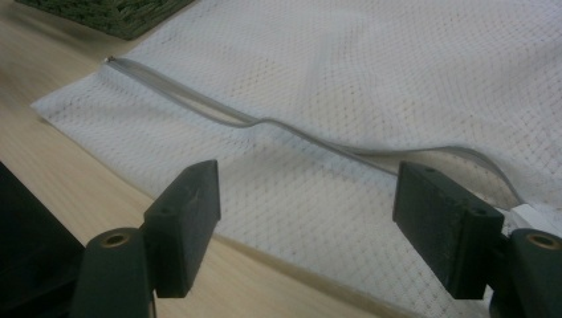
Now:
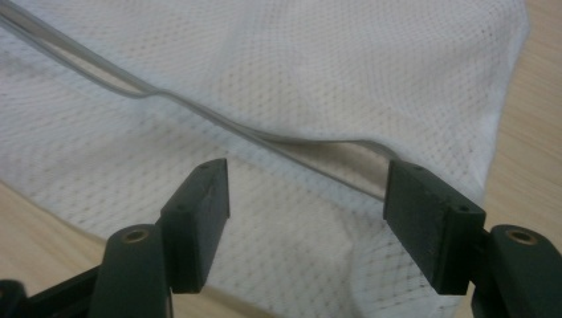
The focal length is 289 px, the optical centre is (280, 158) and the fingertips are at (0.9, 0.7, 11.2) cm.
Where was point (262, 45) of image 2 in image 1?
[340, 73]
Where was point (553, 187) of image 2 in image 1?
out of view
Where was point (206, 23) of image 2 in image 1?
[288, 61]
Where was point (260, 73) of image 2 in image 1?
[343, 97]
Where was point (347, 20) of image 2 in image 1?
[416, 40]
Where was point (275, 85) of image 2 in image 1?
[357, 106]
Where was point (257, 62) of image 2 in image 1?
[339, 88]
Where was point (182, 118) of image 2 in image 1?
[285, 140]
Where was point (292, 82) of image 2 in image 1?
[373, 102]
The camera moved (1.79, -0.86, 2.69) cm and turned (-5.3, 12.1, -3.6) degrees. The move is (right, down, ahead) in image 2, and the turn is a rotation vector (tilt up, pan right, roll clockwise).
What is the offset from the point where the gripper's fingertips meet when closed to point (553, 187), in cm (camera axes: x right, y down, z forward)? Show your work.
In image 1: out of view, so can't triangulate
Estimated depth ≈ 18.5 cm
Right of the camera = (x − centre x) × depth / focal length = (553 − 280) × 18.5 / 289 = 17.5 cm
Down from the camera = (y − centre y) × depth / focal length = (187 − 158) × 18.5 / 289 = 1.9 cm
From the fingertips = (right, down, depth) − fingertips = (17.5, 1.9, 18.5) − (0.9, 0.7, 11.2) = (16.6, 1.2, 7.3) cm
Would closing now pinch that exact spot? no
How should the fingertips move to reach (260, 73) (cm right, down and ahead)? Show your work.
In image 1: (343, 97)
Lens distortion: small
With the camera's turn undone = (343, 97) rotated by (5.3, -12.1, 3.6) degrees = (286, 72)
Shift in x = 286 − 260 = 26 px
Pixels from centre = 286 − 280 = 6 px
Depth = (focal length × move right − pixels from centre × move ahead) / shift = (289 × 1.79 − 6 × 2.69) / 26 = (517.31 − 16.14) / 26 = 501.17 / 26 = 19.3 cm
Right of the camera = (x − centre x) × depth / focal length = (260 − 280) × 19.3 / 289 = -1.3 cm
Down from the camera = (y − centre y) × depth / focal length = (73 − 158) × 19.3 / 289 = -5.7 cm
From the fingertips = (right, down, depth) − fingertips = (-1.3, -5.7, 19.3) − (0.9, 0.7, 11.2) = (-2.2, -6.4, 8.1) cm
Would closing now pinch that exact spot? no
